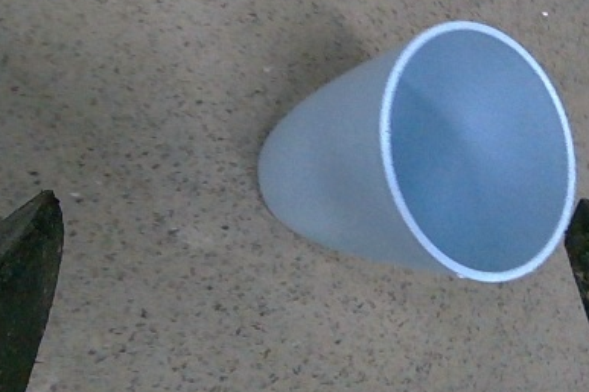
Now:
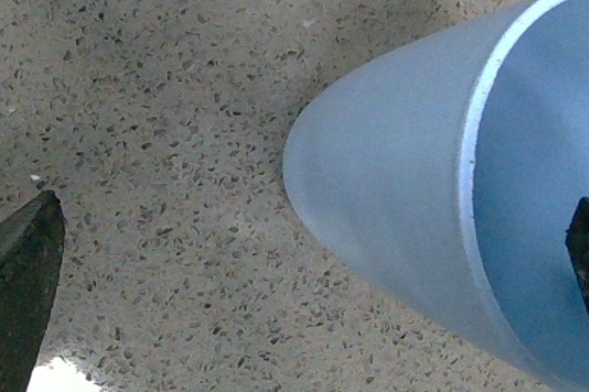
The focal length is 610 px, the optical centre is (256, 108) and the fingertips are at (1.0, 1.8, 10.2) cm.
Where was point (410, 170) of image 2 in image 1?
[354, 159]
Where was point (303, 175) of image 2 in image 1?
[278, 179]
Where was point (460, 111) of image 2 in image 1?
[376, 121]
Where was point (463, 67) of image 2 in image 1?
[373, 89]
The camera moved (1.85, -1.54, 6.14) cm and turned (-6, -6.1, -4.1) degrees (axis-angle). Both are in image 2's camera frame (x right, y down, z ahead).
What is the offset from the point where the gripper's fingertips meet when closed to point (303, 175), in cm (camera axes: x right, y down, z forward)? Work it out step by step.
Same point in image 1: (278, 179)
Lens distortion: small
With the camera's turn undone = (278, 179) rotated by (6, 6.1, 4.1) degrees = (340, 119)
Disparity in y = 119 - 175 = -56 px
Pixels from centre = 119 - 108 = 11 px
Depth = (focal length * move down - pixels from centre * move ahead) / disparity = (610 * (-1.54) - 11 * 6.14) / (-56) = (-939.4 - 67.54) / (-56) = -1006.94 / (-56) = 18.0 cm
Right of the camera = (x - centre x) * depth / focal length = (303 - 256) * 18.0 / 610 = 1.4 cm
Down from the camera = (y - centre y) * depth / focal length = (175 - 108) * 18.0 / 610 = 2.0 cm
Offset = (right, down, depth) - fingertips = (1.4, 2.0, 18.0) - (1.0, 1.8, 10.2) = (0.4, 0.2, 7.8) cm
Between the fingers? no
